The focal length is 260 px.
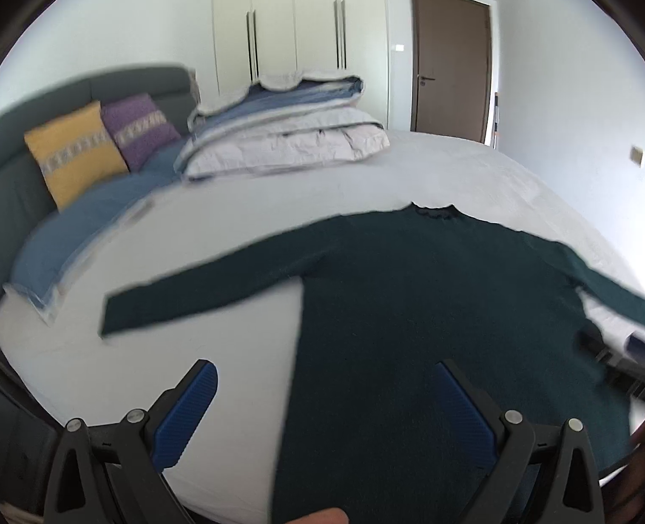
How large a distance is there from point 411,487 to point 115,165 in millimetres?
1240

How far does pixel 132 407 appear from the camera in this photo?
18.8 cm

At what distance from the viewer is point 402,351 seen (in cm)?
23.1

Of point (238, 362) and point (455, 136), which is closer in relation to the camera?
point (238, 362)

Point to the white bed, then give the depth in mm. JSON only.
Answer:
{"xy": [238, 210], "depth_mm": 531}

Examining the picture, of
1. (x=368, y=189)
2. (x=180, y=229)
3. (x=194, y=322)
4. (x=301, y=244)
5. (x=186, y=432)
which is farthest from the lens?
(x=368, y=189)

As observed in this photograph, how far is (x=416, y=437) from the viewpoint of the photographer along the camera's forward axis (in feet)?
0.538

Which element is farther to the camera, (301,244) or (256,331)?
(301,244)

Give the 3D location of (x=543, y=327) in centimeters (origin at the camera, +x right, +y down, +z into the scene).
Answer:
(27.0, 7.4, 22.5)

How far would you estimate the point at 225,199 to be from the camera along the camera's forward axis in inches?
23.33

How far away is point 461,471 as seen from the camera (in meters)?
0.133

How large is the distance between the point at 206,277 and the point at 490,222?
54.3 centimetres

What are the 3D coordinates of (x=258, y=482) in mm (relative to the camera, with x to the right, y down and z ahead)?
(-52, 174, 148)

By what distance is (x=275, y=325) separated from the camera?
11.16 inches

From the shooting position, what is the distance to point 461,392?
0.079 metres

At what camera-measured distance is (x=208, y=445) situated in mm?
171

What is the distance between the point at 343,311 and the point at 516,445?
0.241 metres

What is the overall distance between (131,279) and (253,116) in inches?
23.70

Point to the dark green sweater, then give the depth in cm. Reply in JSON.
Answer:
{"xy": [429, 313], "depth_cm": 26.5}
